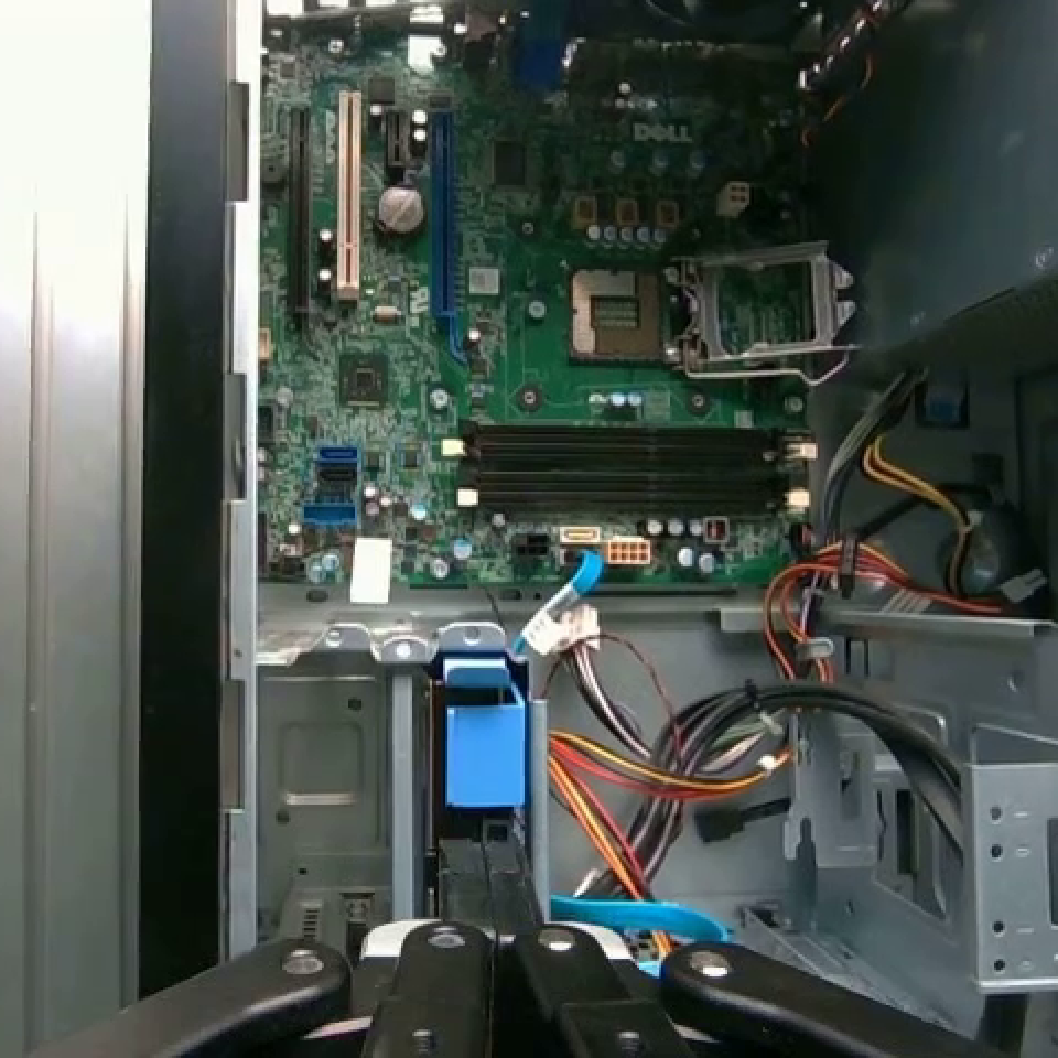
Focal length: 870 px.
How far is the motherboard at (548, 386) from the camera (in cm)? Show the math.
True span ≈ 22.7 cm
Opposite edges: (545, 580), (554, 56)
Span in pixels = √((554 - 545)² + (580 - 56)²) = 524 px
Depth = focal length × true span / span in pixels = 870 × 22.7 / 524 = 37.7 cm
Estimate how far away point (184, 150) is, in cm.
21.4
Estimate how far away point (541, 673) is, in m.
0.377
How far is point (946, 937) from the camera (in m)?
0.294
